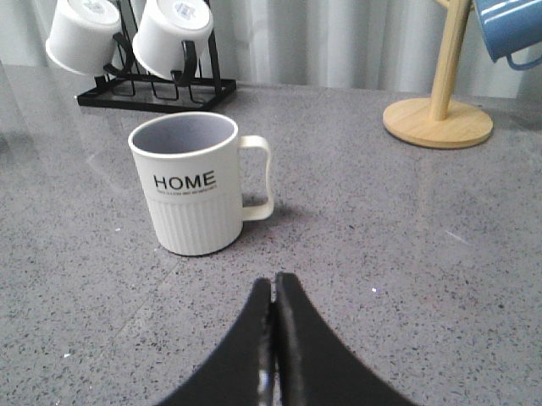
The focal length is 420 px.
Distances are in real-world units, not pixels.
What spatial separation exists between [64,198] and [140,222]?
0.338ft

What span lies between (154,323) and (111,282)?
2.39 inches

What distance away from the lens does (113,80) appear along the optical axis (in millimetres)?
731

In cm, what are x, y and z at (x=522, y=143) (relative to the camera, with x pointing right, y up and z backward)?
(28.8, 5.7, -47.7)

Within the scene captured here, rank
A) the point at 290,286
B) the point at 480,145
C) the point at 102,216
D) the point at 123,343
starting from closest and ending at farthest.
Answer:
the point at 290,286, the point at 123,343, the point at 102,216, the point at 480,145

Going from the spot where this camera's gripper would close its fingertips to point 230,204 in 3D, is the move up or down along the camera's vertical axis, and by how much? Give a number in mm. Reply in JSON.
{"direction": "up", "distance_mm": 23}

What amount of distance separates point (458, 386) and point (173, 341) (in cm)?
17.4

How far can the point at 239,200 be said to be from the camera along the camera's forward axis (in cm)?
34.5

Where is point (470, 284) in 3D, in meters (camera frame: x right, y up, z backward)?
(0.145, -0.066, -0.302)

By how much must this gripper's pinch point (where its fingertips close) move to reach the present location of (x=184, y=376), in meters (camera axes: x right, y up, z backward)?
(-0.054, -0.078, -0.135)

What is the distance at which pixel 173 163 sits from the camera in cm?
29.0

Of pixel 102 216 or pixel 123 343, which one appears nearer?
pixel 123 343

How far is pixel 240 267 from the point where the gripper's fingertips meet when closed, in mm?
216

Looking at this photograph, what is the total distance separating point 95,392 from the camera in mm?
247

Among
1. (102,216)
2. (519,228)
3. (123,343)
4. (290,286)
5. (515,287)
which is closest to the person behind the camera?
(290,286)

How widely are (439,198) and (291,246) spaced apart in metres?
0.155

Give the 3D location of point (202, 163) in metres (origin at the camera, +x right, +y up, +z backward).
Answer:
(-0.047, 0.021, -0.296)

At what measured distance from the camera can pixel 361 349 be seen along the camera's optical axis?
26.1 centimetres

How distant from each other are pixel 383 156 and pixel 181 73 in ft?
0.968

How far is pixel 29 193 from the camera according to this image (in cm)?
44.7

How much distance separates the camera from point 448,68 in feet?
1.555

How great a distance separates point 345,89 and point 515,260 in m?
0.414

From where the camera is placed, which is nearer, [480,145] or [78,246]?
[78,246]

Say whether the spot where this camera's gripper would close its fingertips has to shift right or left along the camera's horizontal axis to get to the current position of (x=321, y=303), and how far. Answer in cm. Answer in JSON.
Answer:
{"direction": "right", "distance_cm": 3.4}

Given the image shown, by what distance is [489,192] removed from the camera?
0.398 meters

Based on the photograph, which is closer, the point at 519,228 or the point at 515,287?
the point at 515,287

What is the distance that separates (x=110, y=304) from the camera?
1.001ft
